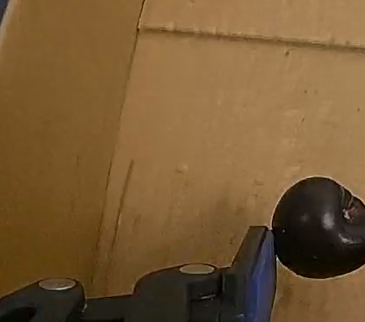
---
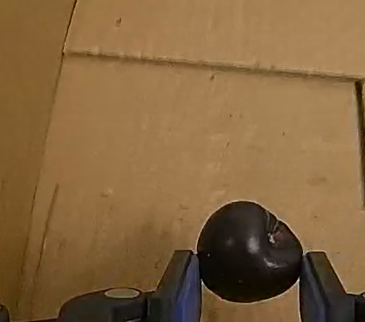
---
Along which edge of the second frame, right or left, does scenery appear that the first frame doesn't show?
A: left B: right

B

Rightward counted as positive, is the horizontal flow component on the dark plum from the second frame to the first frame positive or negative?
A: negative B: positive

B

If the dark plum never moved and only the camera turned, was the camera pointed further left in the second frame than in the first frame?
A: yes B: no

B

